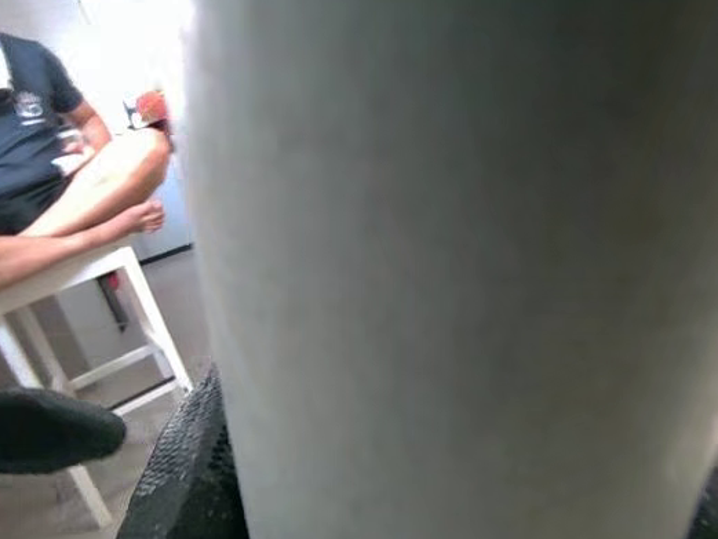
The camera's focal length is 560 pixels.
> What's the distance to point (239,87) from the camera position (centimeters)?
The camera is 4.7 centimeters from point (239,87).
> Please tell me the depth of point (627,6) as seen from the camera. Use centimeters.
Roughly 3.9 centimeters.
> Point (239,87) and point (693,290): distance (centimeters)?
About 4.4 centimeters apart.
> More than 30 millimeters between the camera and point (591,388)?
yes
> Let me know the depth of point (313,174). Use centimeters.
4.7 centimeters, roughly.
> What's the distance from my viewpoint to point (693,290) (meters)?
It's about 0.050 meters away.
